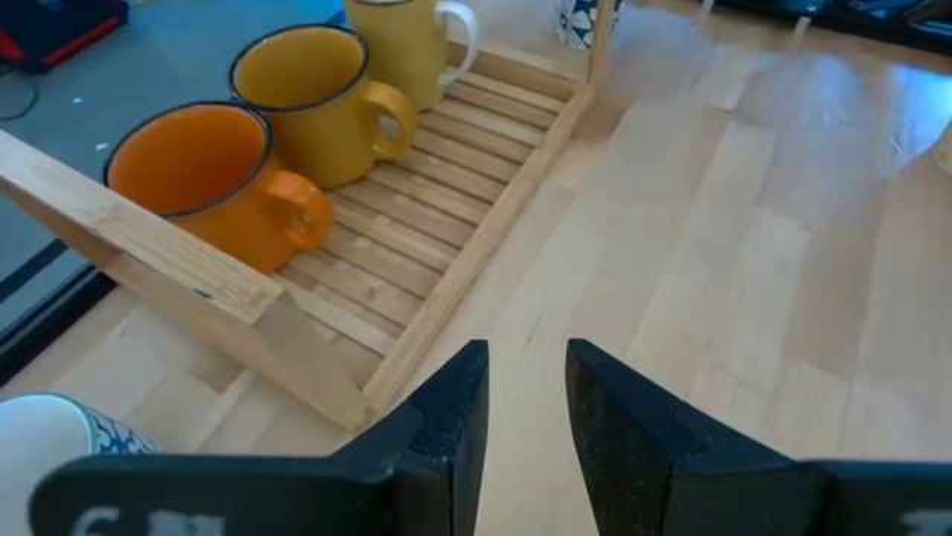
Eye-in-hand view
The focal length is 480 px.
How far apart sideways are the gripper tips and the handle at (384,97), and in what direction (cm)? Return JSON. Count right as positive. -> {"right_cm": -8.6}
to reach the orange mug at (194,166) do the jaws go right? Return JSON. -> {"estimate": false}
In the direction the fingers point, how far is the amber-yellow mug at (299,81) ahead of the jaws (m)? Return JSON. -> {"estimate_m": 0.345}
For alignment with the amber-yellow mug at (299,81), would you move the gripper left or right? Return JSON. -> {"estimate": "left"}
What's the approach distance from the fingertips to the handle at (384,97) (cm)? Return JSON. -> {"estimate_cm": 30.2}
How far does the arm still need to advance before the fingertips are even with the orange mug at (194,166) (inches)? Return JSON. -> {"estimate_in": 10.5}
